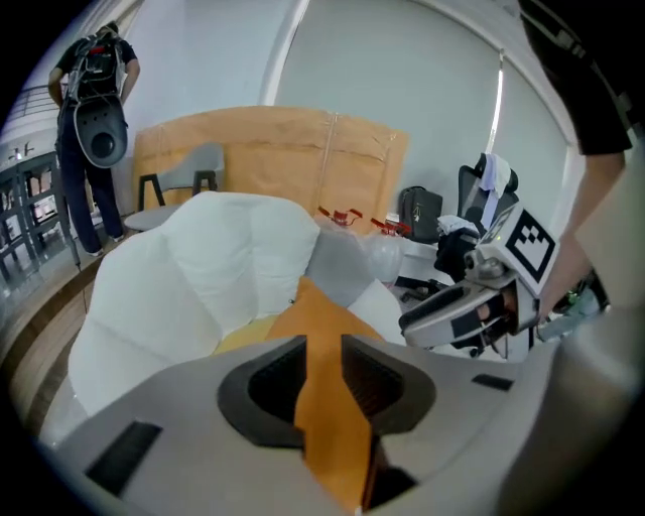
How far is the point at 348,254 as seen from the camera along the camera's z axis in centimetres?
52.6

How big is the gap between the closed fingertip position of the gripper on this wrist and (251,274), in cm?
37.1

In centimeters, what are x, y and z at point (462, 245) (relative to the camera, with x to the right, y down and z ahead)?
(68.9, -6.5, 60.8)

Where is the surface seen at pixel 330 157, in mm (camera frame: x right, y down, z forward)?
(29, -531, 715)

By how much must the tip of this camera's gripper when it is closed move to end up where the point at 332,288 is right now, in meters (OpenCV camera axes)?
(0.017, 0.046, 0.377)

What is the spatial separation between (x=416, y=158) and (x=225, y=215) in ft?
4.01

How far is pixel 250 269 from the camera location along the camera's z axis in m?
0.41

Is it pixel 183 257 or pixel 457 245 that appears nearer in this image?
pixel 183 257

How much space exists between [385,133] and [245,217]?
0.81 m

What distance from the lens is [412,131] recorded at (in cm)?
78.1

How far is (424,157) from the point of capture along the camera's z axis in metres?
0.87

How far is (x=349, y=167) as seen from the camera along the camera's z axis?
73.5 centimetres

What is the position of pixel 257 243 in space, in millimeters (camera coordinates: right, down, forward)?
(-192, -43, 412)

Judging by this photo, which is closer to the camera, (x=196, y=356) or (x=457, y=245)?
(x=196, y=356)

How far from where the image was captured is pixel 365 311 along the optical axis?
1.544ft

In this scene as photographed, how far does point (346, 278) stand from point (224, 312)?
1.273 ft

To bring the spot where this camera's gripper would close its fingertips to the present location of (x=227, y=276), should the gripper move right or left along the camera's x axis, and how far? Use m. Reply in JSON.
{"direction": "left", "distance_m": 0.261}

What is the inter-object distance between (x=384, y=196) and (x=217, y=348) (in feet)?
3.23

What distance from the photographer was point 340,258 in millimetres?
512

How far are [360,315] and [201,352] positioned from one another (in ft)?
1.53

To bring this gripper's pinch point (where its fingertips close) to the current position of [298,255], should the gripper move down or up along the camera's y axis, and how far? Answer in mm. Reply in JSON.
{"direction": "up", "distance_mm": 62}

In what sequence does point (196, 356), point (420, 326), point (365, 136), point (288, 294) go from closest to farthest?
1. point (420, 326)
2. point (196, 356)
3. point (288, 294)
4. point (365, 136)

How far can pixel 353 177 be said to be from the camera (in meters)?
0.76

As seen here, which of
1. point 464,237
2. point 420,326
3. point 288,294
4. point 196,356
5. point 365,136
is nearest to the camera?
point 420,326

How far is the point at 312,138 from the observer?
0.67 meters

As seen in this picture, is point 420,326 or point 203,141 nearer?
point 420,326

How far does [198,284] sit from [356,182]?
822mm
